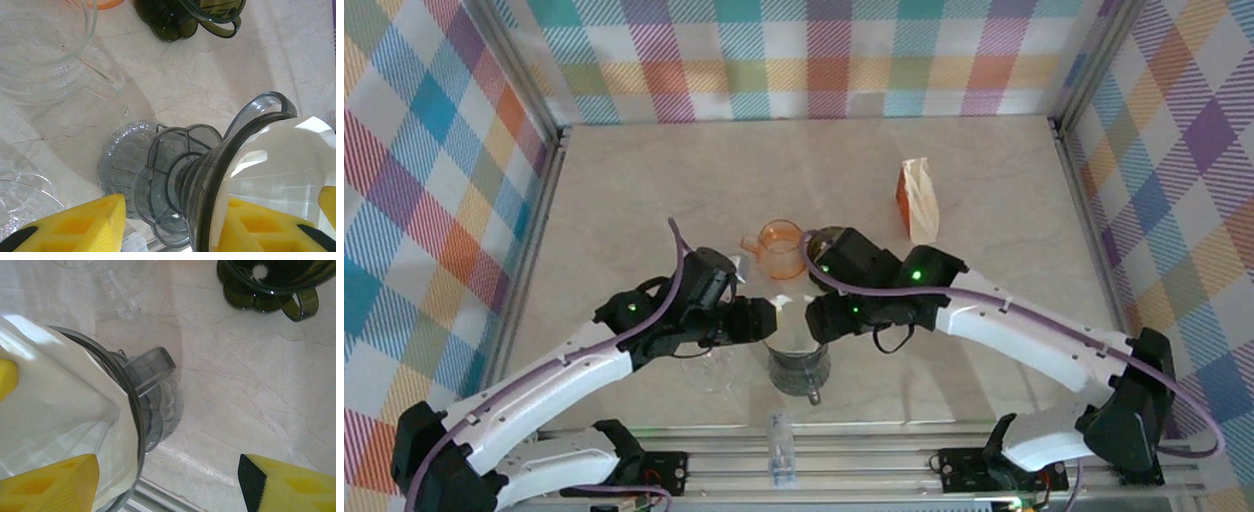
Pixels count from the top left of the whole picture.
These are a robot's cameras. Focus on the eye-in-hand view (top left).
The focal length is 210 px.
the spot at 240,49 minus the spot at 138,204 depth ... 18.4 centimeters.
direct distance the spot at 205,211–the spot at 85,234 ... 3.7 centimeters.
viewer distance to the spot at 205,211 ... 6.6 centimeters.
estimated 3D distance, the spot at 138,204 to the spot at 76,150 ... 9.6 centimeters.
distant one of the spot at 20,47, the spot at 243,207 ... The spot at 20,47.
